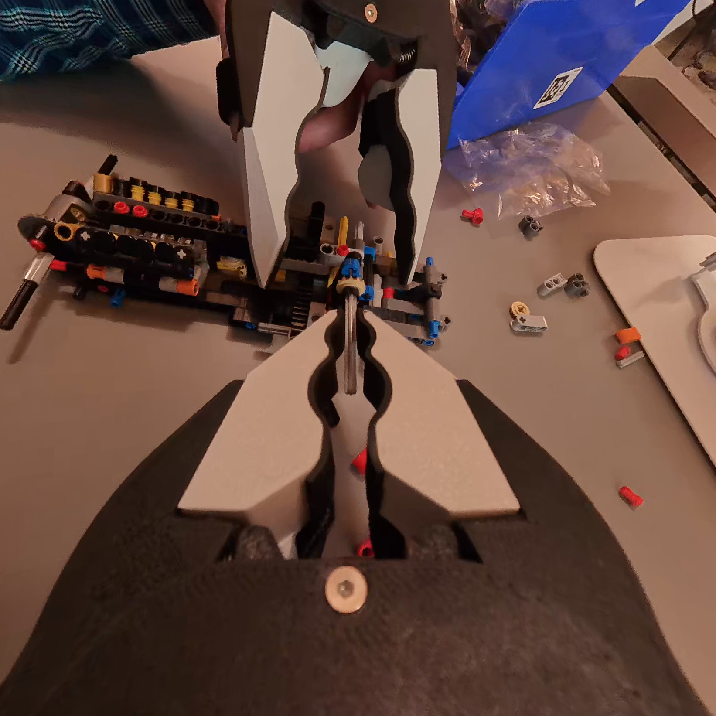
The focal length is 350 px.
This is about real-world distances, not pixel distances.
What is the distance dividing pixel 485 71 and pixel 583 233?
14.4cm

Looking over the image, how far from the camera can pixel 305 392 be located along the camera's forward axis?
0.090 m

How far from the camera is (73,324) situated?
165 millimetres

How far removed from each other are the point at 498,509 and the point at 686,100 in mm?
635

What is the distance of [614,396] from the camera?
22.3 centimetres

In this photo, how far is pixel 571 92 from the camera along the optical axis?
333mm

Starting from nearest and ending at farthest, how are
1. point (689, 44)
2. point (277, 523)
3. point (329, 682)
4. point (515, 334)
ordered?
point (329, 682), point (277, 523), point (515, 334), point (689, 44)

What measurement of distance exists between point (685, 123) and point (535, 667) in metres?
0.597

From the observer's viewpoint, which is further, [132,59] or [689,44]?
[689,44]

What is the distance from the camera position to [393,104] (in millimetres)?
159

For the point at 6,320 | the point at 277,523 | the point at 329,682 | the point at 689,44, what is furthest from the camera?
the point at 689,44

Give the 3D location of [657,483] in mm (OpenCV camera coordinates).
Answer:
(169, 71, 205)

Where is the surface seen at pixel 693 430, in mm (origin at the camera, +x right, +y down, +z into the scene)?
(208, 45, 226)

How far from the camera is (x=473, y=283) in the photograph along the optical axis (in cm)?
23.5

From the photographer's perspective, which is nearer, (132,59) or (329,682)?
(329,682)

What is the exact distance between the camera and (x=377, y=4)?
138mm

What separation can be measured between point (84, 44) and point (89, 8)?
2.6 cm

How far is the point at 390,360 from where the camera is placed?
10.2 centimetres

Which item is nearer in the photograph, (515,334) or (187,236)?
(187,236)

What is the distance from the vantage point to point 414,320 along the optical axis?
20.4 centimetres

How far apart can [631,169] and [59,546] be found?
497 millimetres

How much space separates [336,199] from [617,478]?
239 mm

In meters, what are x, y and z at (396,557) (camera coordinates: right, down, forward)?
(0.016, 0.088, 0.158)
